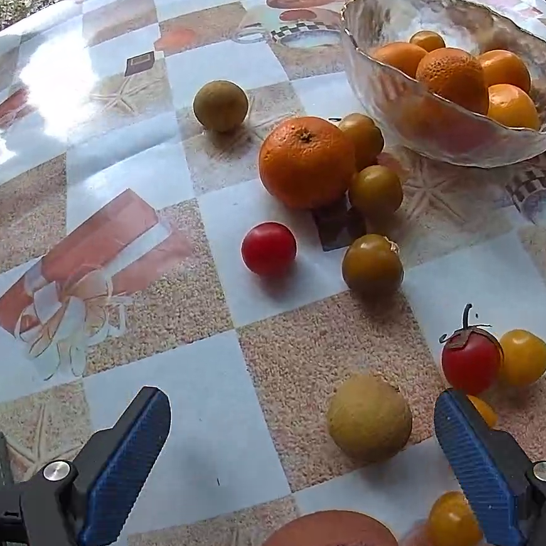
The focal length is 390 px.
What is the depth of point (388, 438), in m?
0.106
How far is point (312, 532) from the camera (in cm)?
11.4
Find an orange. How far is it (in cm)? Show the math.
Location: (305, 156)
Endpoints: (258, 162), (354, 162)
Apparent size = 354 - 258 = 96 px
Physical size: about 3.7 cm
Depth = focal length * physical size / apparent size = 390 * 3.7 / 96 = 15.0 cm
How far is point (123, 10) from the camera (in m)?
0.240
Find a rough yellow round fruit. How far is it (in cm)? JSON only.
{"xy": [368, 417], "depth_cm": 10.8}
